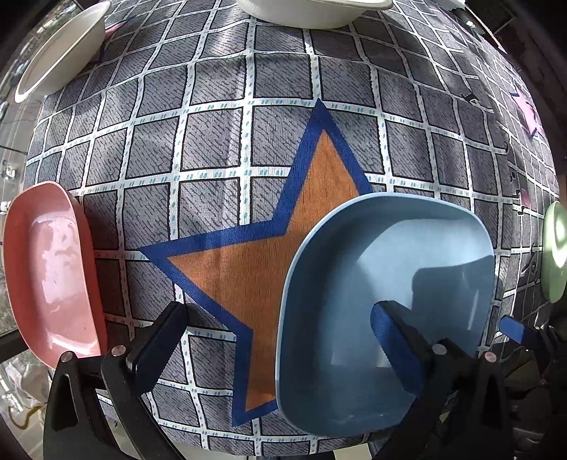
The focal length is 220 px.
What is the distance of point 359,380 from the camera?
0.104 metres

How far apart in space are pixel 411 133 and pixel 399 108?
0.058 ft

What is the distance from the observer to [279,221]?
0.104m

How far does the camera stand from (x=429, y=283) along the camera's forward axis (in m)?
0.102

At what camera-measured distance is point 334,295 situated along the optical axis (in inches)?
4.16

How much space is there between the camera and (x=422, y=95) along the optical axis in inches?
3.93

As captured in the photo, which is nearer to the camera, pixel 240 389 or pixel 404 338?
pixel 404 338

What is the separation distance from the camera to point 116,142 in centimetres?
10.2

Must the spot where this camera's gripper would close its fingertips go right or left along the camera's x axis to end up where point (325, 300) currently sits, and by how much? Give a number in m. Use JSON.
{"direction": "right", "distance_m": 0.023}

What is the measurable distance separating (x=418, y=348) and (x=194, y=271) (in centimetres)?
10.8

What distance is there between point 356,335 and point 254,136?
0.118 meters

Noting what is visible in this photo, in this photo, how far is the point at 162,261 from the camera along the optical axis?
106 millimetres

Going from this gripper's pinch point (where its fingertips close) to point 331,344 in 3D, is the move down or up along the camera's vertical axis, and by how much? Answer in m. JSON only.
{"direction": "down", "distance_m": 0.021}

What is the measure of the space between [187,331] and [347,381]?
97 mm

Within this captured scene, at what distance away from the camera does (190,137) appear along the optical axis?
0.102m

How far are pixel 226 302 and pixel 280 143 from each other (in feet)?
0.278

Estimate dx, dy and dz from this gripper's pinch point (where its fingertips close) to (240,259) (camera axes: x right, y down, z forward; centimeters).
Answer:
(-1.9, -2.5, -2.5)

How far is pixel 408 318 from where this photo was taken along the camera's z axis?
104mm

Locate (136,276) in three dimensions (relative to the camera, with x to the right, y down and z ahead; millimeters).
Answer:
(-83, 21, 106)

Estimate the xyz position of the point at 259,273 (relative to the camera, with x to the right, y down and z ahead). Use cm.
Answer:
(-1.0, 1.6, 10.5)

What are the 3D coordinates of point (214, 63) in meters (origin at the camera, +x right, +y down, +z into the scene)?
(-0.040, -0.110, 0.098)

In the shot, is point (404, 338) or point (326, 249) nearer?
point (404, 338)

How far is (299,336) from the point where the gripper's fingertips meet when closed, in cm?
3.2

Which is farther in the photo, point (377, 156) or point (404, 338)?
point (377, 156)

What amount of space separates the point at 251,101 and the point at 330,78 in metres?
0.049
